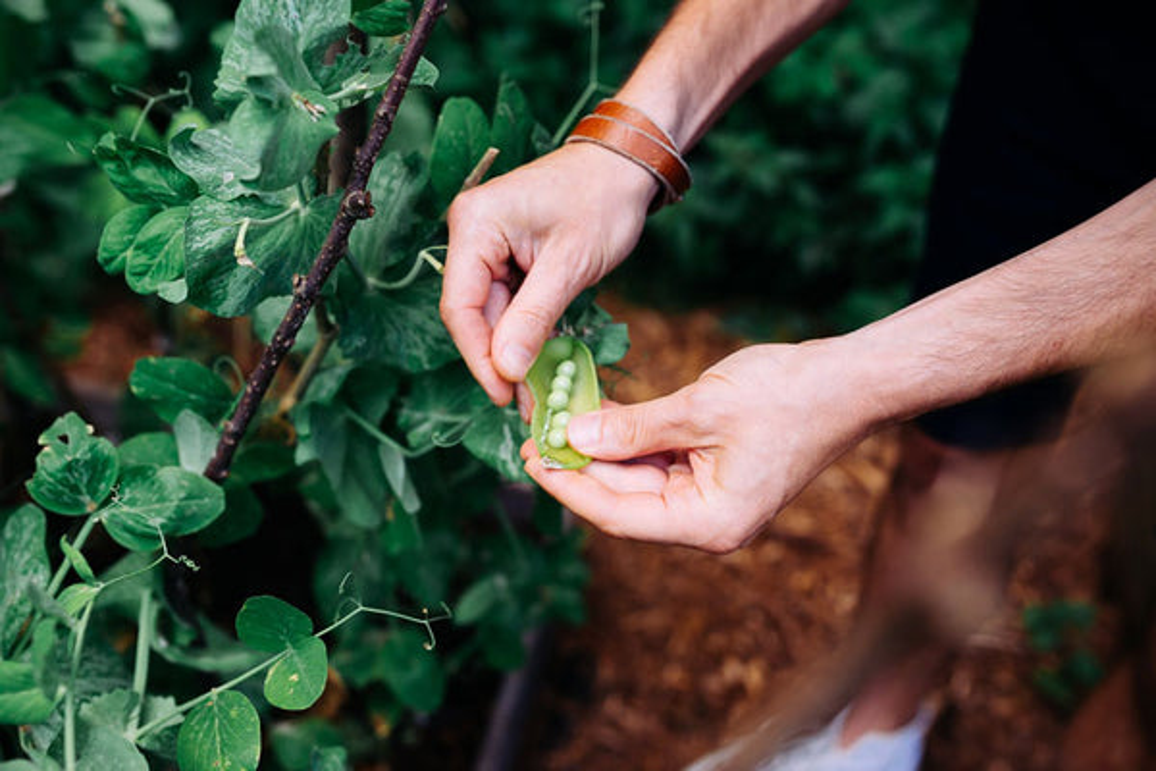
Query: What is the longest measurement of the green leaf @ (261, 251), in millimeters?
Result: Probably 63 millimeters.
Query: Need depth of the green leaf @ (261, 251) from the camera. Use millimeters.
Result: I'd estimate 452 millimeters.
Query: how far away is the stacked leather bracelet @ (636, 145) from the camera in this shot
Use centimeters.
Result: I'd say 57.6 centimeters.
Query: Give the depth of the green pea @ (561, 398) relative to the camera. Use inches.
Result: It's 21.4 inches away.
